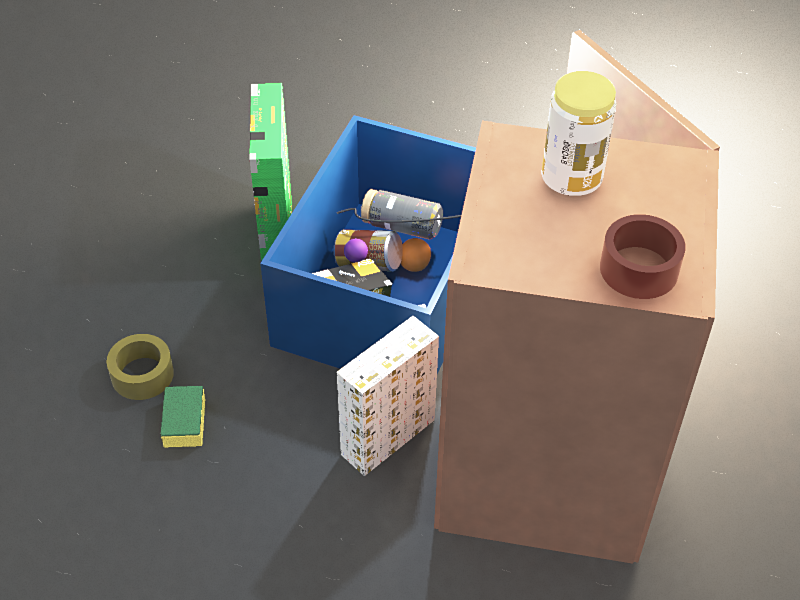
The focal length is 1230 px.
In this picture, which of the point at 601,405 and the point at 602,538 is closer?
the point at 601,405

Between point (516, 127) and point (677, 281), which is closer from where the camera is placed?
point (677, 281)

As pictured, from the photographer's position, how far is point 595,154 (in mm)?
1553

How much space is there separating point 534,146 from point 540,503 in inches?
21.36

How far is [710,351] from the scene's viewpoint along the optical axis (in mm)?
2204

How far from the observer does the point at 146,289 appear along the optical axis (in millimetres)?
2289

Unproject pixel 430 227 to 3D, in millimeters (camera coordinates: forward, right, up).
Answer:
(2205, 55, 130)

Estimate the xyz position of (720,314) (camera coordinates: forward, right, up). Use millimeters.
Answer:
(2260, 588, -27)

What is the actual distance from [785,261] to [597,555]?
2.504 ft

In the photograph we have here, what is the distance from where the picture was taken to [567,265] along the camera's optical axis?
1529 mm

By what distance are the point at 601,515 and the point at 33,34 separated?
1739 millimetres

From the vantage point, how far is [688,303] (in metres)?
1.49

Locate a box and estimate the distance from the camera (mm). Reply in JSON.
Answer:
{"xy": [269, 163], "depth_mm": 2088}

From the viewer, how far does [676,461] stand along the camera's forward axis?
6.727ft

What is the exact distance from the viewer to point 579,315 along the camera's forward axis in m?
1.51

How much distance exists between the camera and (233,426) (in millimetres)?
2090

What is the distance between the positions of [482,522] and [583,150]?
2.164ft

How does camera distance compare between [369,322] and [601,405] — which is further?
[369,322]
